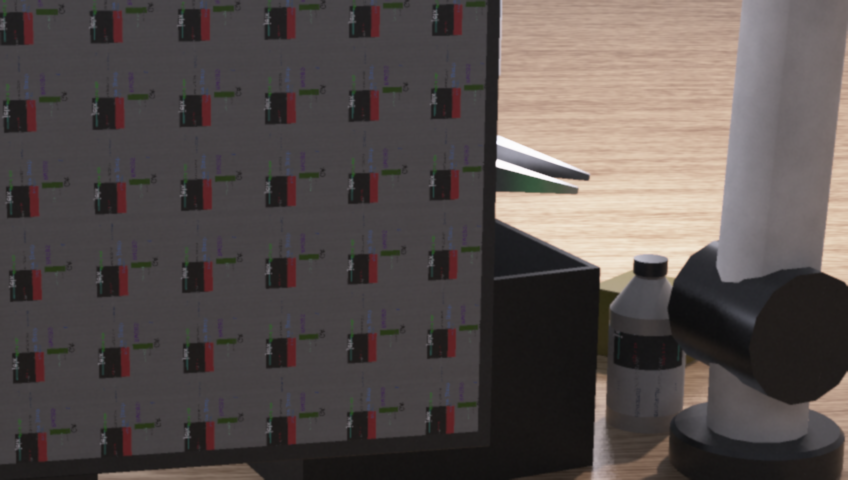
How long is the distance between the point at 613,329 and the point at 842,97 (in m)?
1.719

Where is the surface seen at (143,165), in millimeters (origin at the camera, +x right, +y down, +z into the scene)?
(-178, -47, 1293)

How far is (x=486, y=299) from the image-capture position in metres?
1.371

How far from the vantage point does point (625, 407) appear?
1.765 metres

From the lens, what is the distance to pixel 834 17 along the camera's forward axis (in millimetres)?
1571

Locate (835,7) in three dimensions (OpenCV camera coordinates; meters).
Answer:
(0.317, -0.179, 1.570)

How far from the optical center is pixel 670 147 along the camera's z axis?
2952mm

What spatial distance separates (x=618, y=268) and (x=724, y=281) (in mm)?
659

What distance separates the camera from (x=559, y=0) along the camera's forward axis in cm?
448.1

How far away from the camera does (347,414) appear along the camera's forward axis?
136.7 centimetres

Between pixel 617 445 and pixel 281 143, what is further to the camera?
pixel 617 445

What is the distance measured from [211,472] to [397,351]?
1.152ft

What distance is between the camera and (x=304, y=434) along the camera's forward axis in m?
1.364

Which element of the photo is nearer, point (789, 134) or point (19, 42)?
point (19, 42)

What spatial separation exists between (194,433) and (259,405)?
0.152ft

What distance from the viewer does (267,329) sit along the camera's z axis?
1339mm

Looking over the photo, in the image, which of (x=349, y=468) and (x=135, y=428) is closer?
(x=135, y=428)

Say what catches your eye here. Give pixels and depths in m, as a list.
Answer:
- bottle (644, 353): 1.747 m
